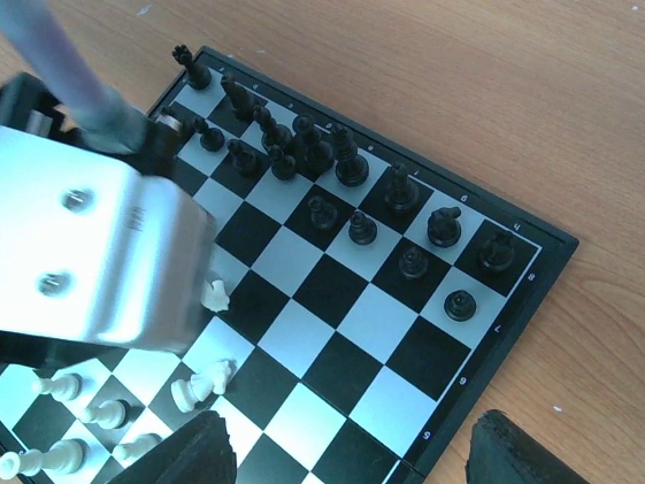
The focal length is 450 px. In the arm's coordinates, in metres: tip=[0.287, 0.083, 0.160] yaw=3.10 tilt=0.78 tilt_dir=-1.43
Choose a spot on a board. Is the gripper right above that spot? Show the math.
Board: at (358, 382)
Going straight down, the gripper lands at: (399, 426)
Offset right in the image ≈ -0.021 m
Offset up in the image ≈ 0.022 m
Image right, in the arm's axes = (cos(yaw), sin(yaw)) = (cos(3.10), sin(3.10)) = (-0.999, 0.042)
Image up, in the arm's axes = (-sin(yaw), cos(yaw)) = (-0.042, -0.999)
Move = offset right × image right + offset up × image up = -0.021 × (-0.999, 0.042) + 0.022 × (-0.042, -0.999) = (0.020, -0.023) m
New position = tip + move = (0.287, 0.083) + (0.020, -0.023) = (0.307, 0.060) m
Distance to move = √(0.020² + (-0.023)²) = 0.030 m
Lined up (within 0.02 m)? 0.030 ≥ 0.02, so no
